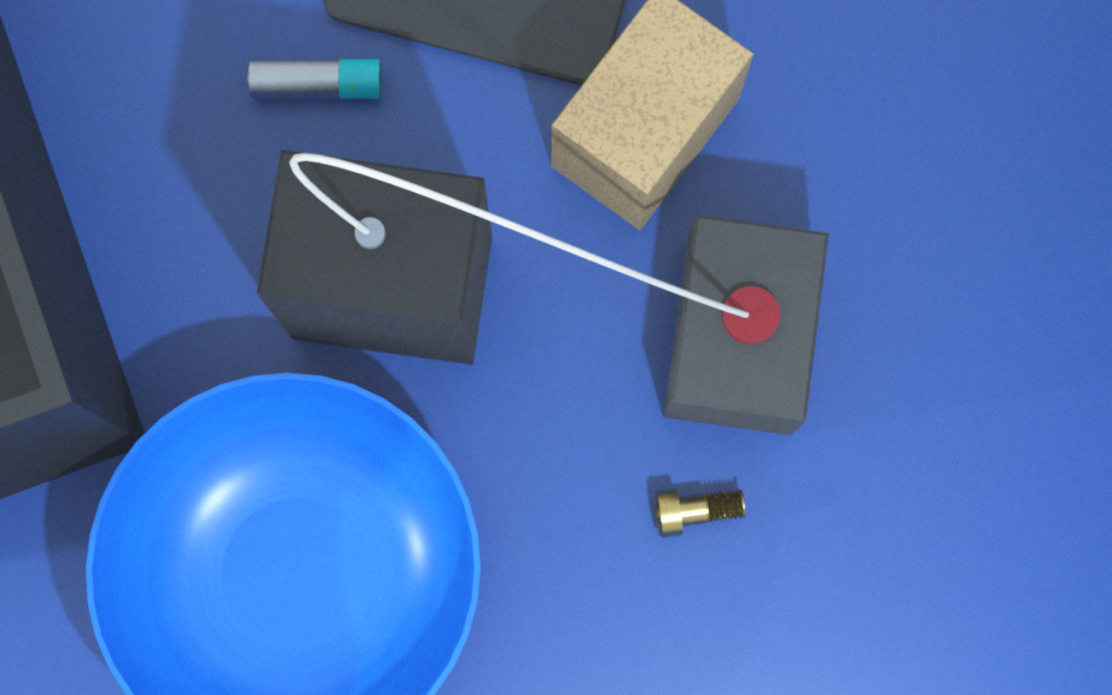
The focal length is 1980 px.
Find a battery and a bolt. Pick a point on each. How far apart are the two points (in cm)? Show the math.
Battery: pixel (314, 79), depth ≈ 105.8 cm
Bolt: pixel (694, 509), depth ≈ 102.2 cm
Difference across the image ≈ 30.3 cm
Depth difference = 105.8 − 102.2 = 3.6 cm
Distance = √(difference across the image² + depth difference²) = √(30.3² + 3.6²) = 30.5 cm
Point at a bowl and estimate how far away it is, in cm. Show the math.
Position in the image: (283, 548)
Opposite edges: (90, 533), (477, 533)
Size in the image = 477 − 90 = 387 px
Physical size ≈ 19.2 cm
Distance = focal length × physical size / size in the image = 1980 × 19.2 / 387 = 98.2 cm
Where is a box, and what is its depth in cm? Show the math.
Position in the image: (649, 109)
Opposite edges: (585, 191), (711, 24)
Size in the image = √((711 − 585)² + (191 − 24)²) = 209 px
Physical size ≈ 11.4 cm
Distance = focal length × physical size / size in the image = 1980 × 11.4 / 209 = 108.0 cm
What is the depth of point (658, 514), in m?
1.018
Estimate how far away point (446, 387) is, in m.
1.052
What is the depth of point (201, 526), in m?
1.033
